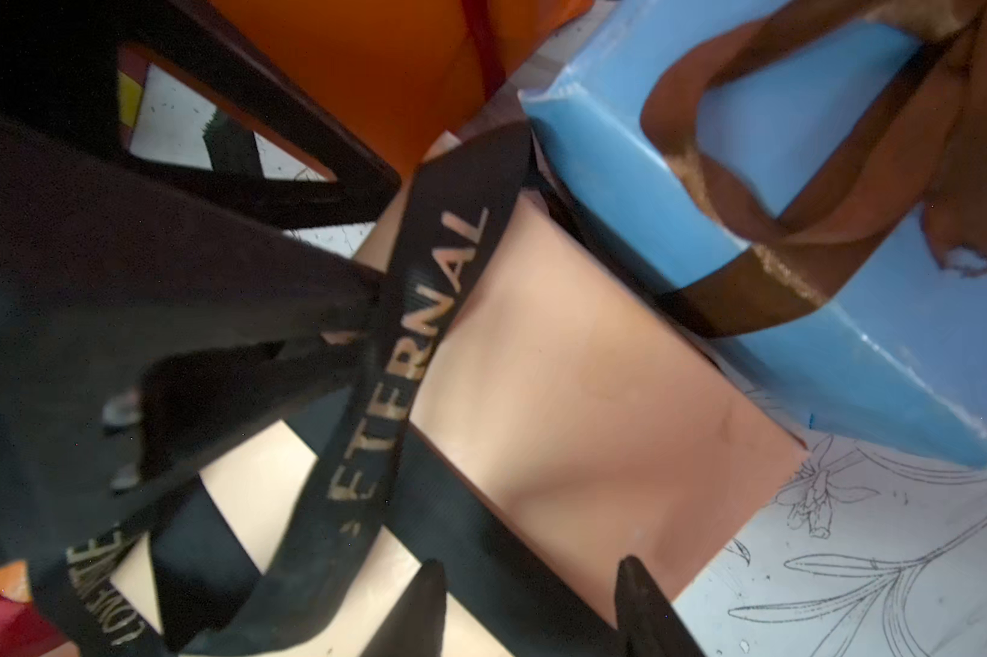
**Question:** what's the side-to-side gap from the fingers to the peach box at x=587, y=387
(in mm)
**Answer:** 15 millimetres right.

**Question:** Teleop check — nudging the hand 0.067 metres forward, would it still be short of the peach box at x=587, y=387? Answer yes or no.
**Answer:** No.

